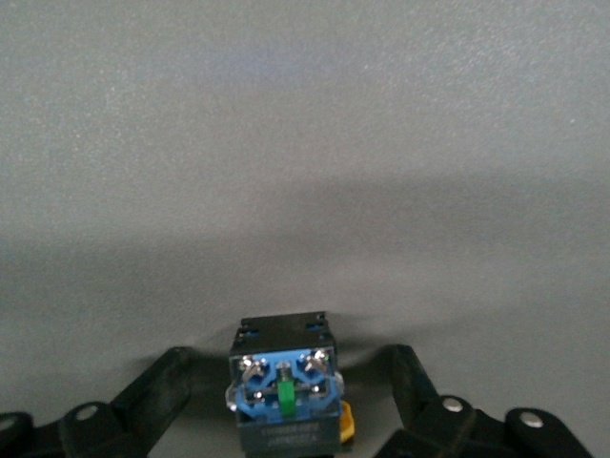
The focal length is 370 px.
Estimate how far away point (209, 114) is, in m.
0.125
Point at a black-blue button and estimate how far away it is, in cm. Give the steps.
Pixel: (283, 396)
Endpoints: (227, 389), (342, 382)
Apparent size = √((342 - 227)² + (389 - 382)²) = 115 px
Actual size ≈ 3.8 cm
Depth = focal length × actual size / apparent size = 370 × 3.8 / 115 = 12.2 cm
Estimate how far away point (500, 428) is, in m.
0.102
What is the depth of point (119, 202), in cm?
12.9
